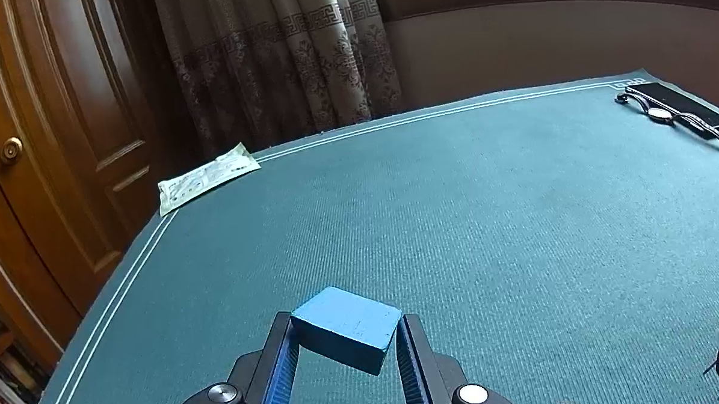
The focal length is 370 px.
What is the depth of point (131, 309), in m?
0.284
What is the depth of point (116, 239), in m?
0.977
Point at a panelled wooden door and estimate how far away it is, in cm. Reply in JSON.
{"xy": [44, 90], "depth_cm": 73.0}
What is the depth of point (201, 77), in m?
0.915
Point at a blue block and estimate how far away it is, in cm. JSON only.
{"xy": [348, 335], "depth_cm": 10.2}
